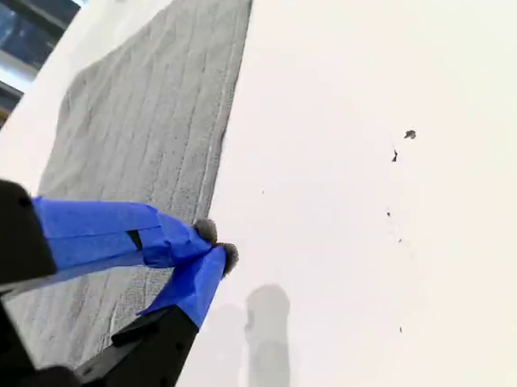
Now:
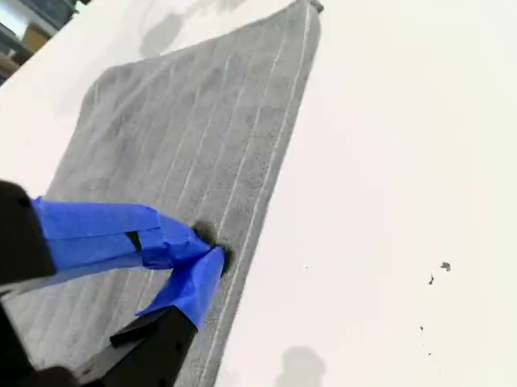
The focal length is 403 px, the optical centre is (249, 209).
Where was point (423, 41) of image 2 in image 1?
out of view
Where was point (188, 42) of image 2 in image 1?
[143, 22]
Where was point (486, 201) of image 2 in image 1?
[445, 47]
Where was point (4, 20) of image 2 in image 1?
[17, 83]
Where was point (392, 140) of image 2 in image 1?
[337, 27]
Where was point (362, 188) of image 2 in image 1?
[312, 87]
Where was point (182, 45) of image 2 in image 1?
[138, 27]
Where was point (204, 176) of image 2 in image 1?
[162, 136]
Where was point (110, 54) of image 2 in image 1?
[82, 61]
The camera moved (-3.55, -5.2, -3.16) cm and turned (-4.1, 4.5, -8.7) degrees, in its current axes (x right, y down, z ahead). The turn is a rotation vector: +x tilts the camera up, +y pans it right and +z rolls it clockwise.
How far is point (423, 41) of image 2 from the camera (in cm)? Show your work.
In image 1: out of view, so can't triangulate
Estimated depth: about 22.0 cm
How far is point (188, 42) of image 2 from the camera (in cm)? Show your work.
In image 1: (143, 22)
Lens distortion: small
Without the rotation = (143, 22) rotated by (4.1, -4.5, 8.7) degrees = (138, -36)
Shift in y = -36 - 42 = -78 px
Pixels from centre = -36 - 209 = -245 px
Depth = (focal length * move down - pixels from centre * move ahead) / shift = (403 * (-5.2) - (-245) * (-3.16)) / (-78) = (-2095.6 - 774.2) / (-78) = -2869.8 / (-78) = 36.8 cm
